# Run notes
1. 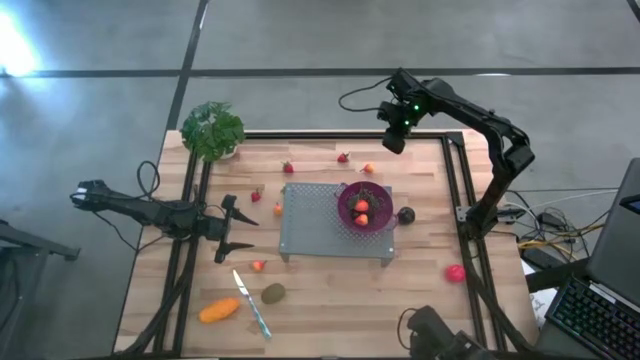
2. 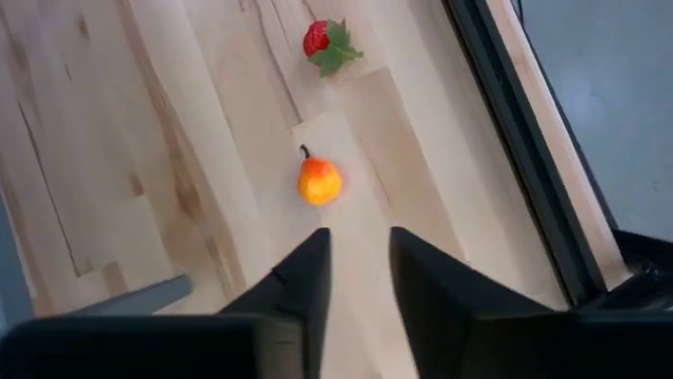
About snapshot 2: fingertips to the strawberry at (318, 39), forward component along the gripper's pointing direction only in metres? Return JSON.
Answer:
{"estimate_m": 0.157}
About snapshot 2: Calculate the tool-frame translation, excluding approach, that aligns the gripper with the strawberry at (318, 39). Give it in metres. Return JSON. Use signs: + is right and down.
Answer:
{"right_m": -0.023, "down_m": -0.069}
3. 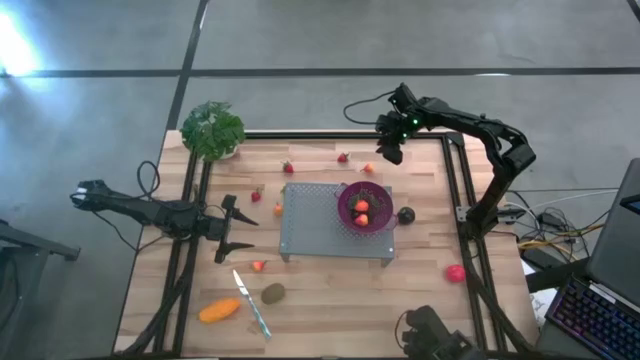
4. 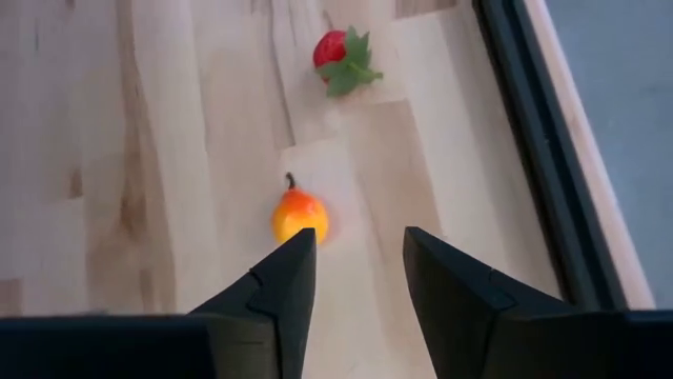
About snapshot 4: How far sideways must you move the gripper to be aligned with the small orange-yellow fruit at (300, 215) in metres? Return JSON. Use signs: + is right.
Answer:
{"right_m": -0.029}
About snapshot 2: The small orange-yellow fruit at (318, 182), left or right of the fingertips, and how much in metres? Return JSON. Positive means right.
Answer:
{"right_m": -0.023}
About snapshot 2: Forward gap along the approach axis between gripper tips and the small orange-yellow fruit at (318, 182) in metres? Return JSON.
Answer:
{"estimate_m": 0.126}
